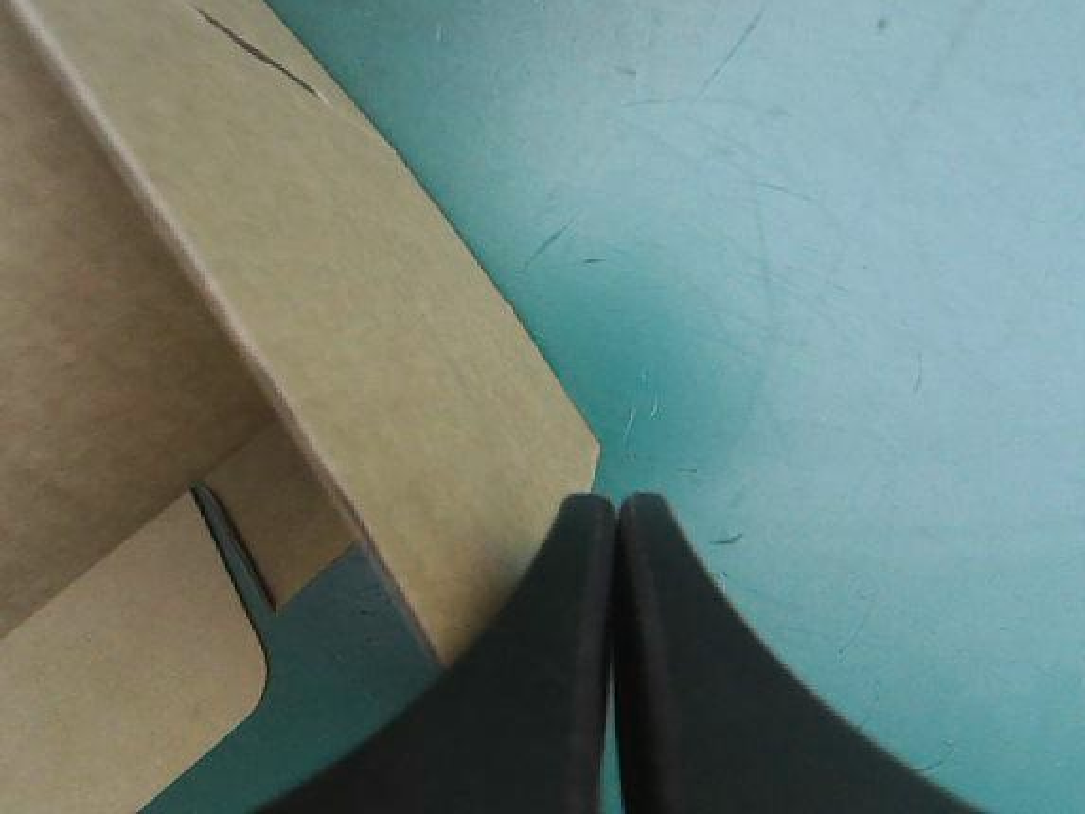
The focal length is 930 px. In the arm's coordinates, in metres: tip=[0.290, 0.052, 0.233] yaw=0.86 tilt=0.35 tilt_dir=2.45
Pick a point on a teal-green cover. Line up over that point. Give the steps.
Teal-green cover: pixel (909, 190)
Spot straight below the gripper: (610, 419)
Gap right in the image ≈ 0.084 m
Gap up in the image ≈ 0.068 m
Image right, in the arm's axes = (cos(yaw), sin(yaw)) = (cos(0.86), sin(0.86)) = (0.652, 0.758)
Image up, in the arm's axes = (-sin(yaw), cos(yaw)) = (-0.758, 0.652)
Move = gap right × image right + gap up × image up = 0.084 × (0.652, 0.758) + 0.068 × (-0.758, 0.652) = (0.003, 0.108) m
Target = tip + move = (0.290, 0.052) + (0.003, 0.108) = (0.293, 0.160) m
Length of the move = √(0.003² + 0.108²) = 0.108 m
Lined up to begin with (within 0.02 m)? 0.108 ≥ 0.02, so no
